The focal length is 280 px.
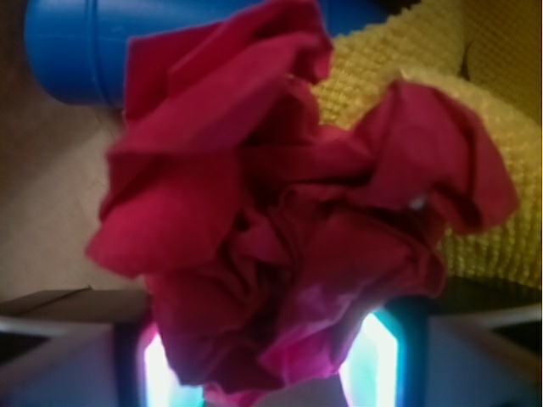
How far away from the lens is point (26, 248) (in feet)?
0.269

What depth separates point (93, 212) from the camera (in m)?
0.084

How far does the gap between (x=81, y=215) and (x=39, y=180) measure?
1.9 cm

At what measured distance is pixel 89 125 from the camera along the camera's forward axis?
0.088 m

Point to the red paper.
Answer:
(288, 229)

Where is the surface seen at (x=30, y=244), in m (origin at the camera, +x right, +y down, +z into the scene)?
(-0.071, 0.012, 0.082)

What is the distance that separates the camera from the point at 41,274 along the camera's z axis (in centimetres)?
8.1

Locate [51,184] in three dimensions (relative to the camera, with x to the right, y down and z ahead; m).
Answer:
(-0.065, -0.007, 0.084)

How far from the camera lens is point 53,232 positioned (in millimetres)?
83

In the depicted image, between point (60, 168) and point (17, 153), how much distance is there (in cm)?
1.6

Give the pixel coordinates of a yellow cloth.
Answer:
(502, 253)

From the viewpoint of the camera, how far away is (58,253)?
0.269 ft

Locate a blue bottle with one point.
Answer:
(75,51)

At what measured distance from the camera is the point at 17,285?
3.11 inches

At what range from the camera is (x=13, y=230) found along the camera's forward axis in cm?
8.2
